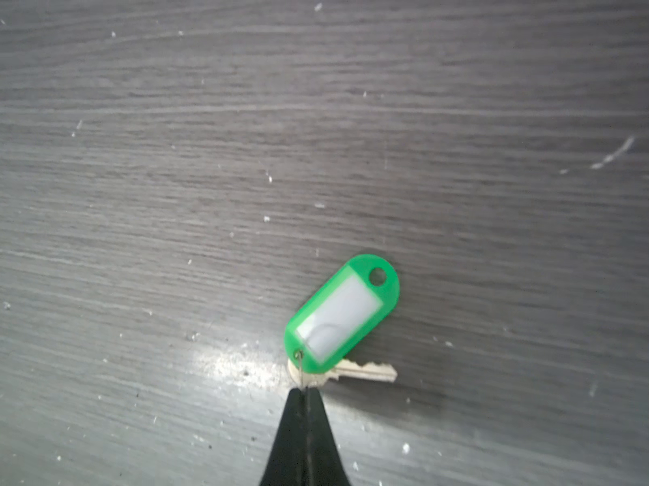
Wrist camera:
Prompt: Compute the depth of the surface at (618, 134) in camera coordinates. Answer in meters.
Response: ~0.085m

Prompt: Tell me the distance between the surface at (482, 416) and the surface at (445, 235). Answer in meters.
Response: ~0.061m

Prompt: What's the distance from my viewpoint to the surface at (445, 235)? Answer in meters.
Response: ~0.095m

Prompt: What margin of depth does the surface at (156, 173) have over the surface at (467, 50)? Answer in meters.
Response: ~0.023m

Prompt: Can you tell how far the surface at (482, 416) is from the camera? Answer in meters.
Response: ~0.098m

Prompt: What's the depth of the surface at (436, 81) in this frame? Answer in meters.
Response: ~0.092m

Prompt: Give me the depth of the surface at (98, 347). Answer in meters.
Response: ~0.127m

